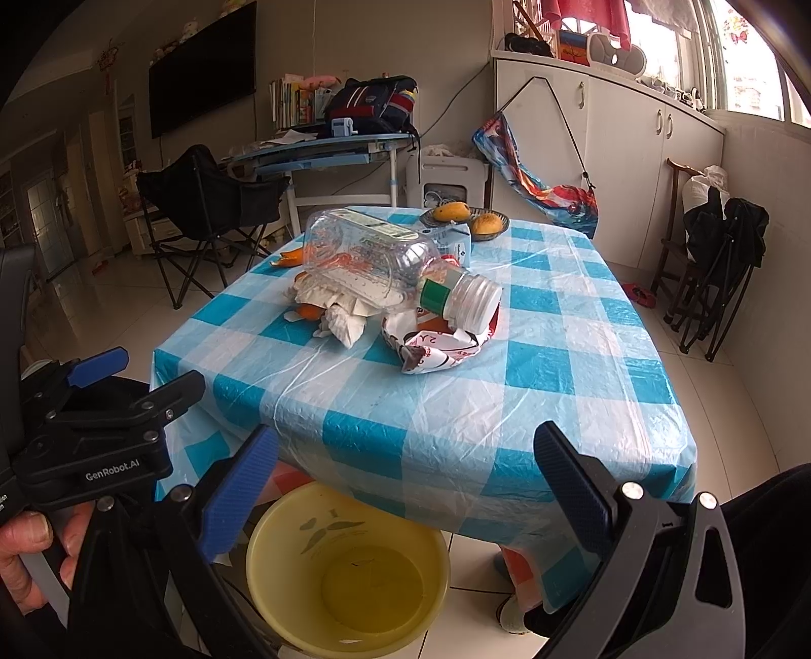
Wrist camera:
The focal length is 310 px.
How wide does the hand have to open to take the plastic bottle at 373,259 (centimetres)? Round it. 7 centimetres.
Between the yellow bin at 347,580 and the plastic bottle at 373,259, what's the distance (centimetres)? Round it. 51 centimetres.
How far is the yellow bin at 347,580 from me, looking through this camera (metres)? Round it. 0.41 metres.
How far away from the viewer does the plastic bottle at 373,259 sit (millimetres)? 226 millimetres.
